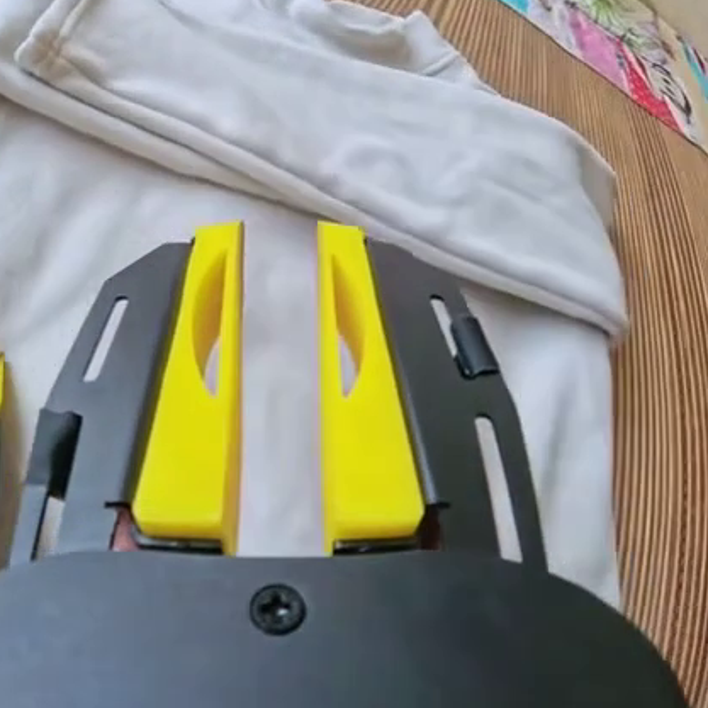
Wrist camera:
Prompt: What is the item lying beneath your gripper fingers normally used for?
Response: Wearing on the upper body

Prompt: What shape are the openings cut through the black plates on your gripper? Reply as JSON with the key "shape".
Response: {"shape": "elongated slot"}

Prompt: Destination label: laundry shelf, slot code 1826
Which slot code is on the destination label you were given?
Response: Slot code 1826

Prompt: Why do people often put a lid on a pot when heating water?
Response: A lid keeps heat in, so the water boils faster.

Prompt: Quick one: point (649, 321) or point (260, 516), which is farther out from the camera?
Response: point (649, 321)

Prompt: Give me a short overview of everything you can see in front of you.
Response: A white long-sleeved garment lies on a surface with fine brown stripes, with a sleeve folded across it. My black gripper with yellow fingers is over the garment, and a colourful patterned material is visible in the top right corner.

